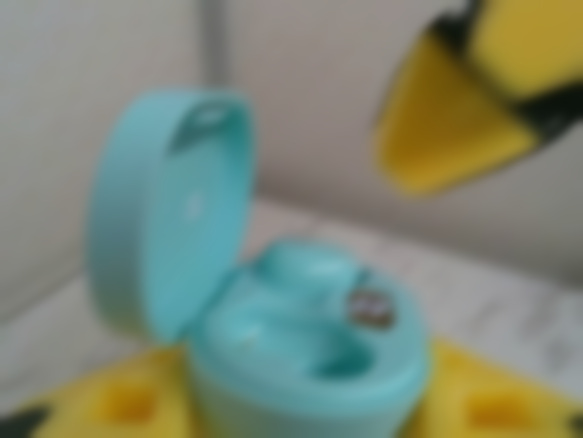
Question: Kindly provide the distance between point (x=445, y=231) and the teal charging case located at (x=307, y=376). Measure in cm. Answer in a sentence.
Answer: That's roughly 73.5 cm.

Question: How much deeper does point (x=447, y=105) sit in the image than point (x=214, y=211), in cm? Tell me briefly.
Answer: Roughly 3.7 cm.

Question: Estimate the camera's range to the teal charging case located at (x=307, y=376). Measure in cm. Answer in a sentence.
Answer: I'd say 5.9 cm.

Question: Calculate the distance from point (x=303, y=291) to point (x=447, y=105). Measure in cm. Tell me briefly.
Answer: 8.5 cm or so.

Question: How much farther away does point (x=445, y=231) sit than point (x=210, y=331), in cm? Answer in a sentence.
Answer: It's 67.9 cm farther away.

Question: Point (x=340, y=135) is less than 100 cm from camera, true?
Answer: yes

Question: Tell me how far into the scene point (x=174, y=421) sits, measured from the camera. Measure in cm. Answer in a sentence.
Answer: The depth is 5.9 cm.

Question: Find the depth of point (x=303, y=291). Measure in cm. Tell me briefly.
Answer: 8.6 cm from the camera.

